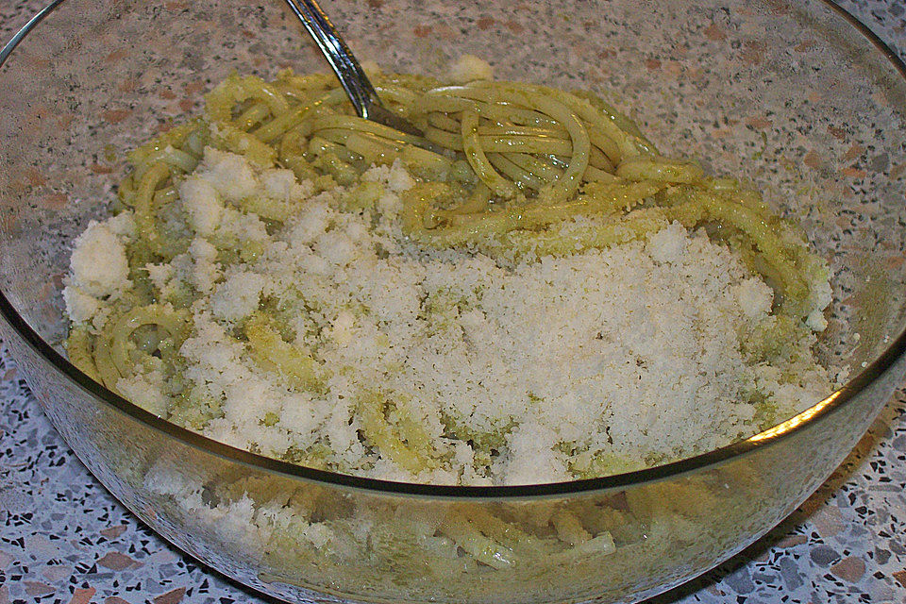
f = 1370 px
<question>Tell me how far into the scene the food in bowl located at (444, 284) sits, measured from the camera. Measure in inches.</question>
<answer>Roughly 14 in from the viewpoint.</answer>
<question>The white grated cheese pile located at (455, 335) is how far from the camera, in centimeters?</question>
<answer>About 34 cm.</answer>
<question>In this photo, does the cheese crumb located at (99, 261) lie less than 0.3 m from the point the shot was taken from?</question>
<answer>No.</answer>
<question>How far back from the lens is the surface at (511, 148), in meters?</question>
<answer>I'd say 0.39 m.</answer>
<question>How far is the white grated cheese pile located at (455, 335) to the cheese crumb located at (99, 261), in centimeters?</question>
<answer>Around 10 cm.</answer>
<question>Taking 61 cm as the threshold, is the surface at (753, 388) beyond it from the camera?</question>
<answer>No.</answer>
